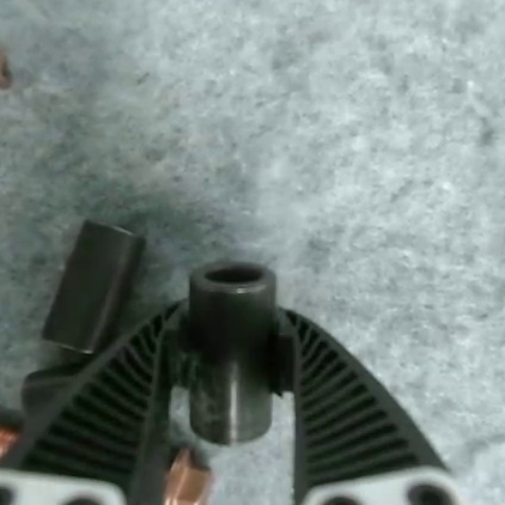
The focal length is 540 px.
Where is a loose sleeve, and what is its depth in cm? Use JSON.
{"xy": [92, 288], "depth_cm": 13.9}
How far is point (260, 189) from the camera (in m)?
0.16
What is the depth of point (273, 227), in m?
0.15
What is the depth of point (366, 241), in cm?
15.3
